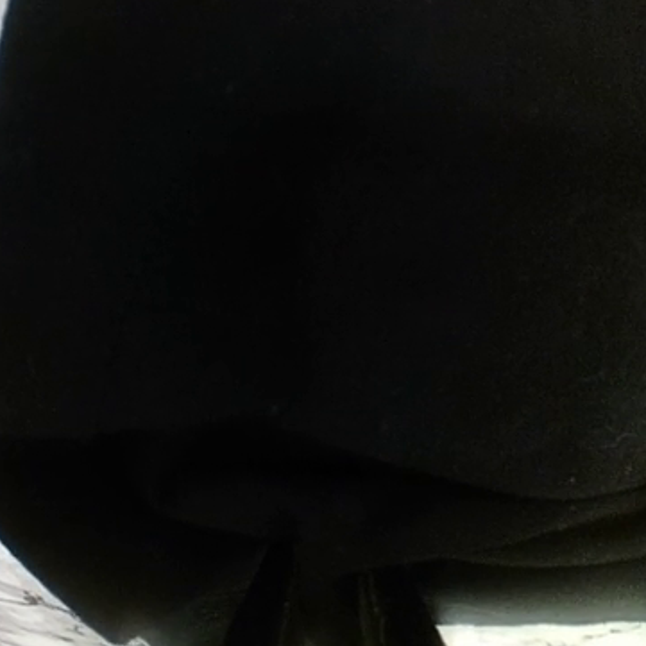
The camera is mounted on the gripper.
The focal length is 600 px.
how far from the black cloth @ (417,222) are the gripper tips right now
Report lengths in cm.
Around 6.1 cm
